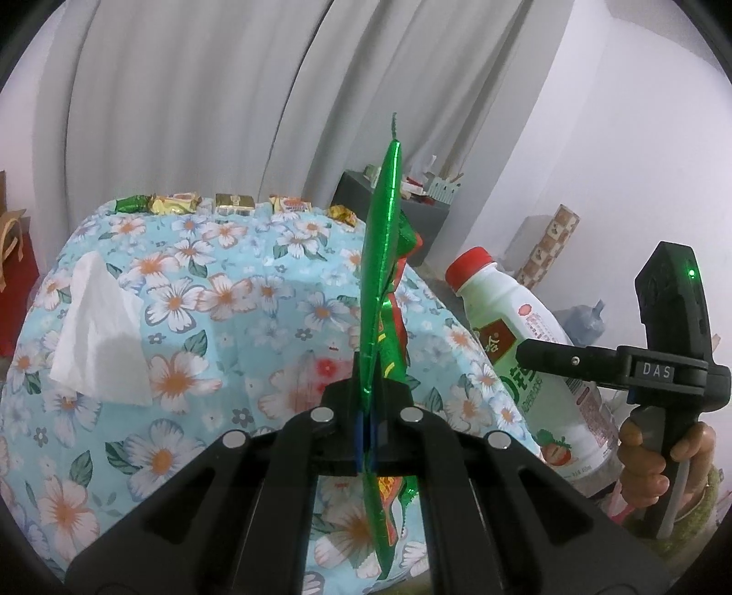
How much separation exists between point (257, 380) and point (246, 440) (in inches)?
6.41

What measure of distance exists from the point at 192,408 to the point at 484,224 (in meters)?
1.709

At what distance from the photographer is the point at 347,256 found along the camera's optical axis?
424 millimetres

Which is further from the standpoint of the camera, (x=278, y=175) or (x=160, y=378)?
(x=278, y=175)

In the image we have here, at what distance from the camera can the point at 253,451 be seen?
63 millimetres

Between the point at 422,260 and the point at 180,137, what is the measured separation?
4.716 ft

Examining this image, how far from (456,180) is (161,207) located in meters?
1.469

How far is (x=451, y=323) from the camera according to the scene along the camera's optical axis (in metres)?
0.391

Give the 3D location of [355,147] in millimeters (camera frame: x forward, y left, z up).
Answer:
(1263, 64, 719)

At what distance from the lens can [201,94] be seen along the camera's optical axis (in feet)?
2.210

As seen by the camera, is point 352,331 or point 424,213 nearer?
point 352,331

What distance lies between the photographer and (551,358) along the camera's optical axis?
15.0 centimetres

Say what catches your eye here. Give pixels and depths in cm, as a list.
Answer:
- green snack wrapper [382, 284]: 9.2 cm
- floral tablecloth [192, 320]: 22.7 cm

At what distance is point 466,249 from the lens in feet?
5.384

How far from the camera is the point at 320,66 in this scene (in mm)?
807

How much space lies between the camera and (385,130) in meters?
1.267

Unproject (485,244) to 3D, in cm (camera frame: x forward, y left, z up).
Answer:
(172.5, -77.4, 31.9)

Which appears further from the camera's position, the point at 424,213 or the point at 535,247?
the point at 535,247
